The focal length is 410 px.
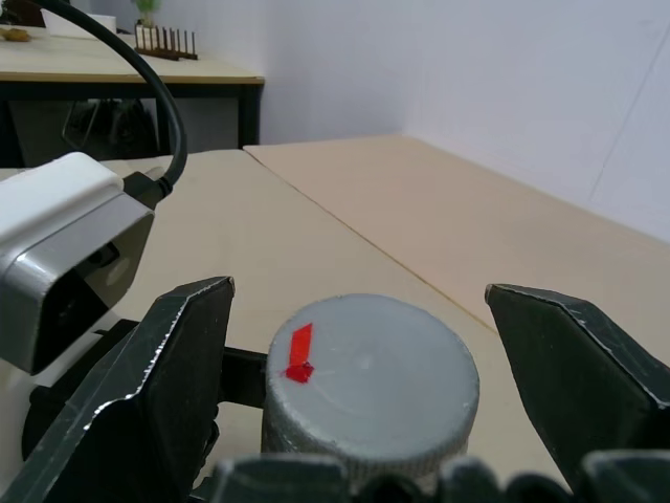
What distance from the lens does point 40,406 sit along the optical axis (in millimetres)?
121

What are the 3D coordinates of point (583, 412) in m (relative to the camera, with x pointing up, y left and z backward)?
(-0.027, -0.043, -0.069)

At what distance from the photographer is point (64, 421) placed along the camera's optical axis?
0.186 ft

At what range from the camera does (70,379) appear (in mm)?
126

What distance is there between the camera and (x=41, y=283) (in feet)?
0.303

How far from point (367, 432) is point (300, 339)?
0.023 metres

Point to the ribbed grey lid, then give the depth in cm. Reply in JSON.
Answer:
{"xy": [366, 387], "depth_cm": 8.5}

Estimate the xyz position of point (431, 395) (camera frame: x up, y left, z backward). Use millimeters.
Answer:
(-31, -22, -87)

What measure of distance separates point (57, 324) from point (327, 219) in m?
0.419

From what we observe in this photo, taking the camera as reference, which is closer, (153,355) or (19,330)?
(153,355)

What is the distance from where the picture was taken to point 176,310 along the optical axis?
73 millimetres

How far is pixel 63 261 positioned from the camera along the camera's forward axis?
0.097 meters

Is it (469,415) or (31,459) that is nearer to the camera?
(31,459)

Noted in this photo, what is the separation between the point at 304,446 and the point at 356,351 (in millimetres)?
22

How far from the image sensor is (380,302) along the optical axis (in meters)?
0.099

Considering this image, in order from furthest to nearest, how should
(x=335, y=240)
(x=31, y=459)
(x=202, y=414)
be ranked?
(x=335, y=240), (x=202, y=414), (x=31, y=459)

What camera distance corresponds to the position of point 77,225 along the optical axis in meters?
0.105
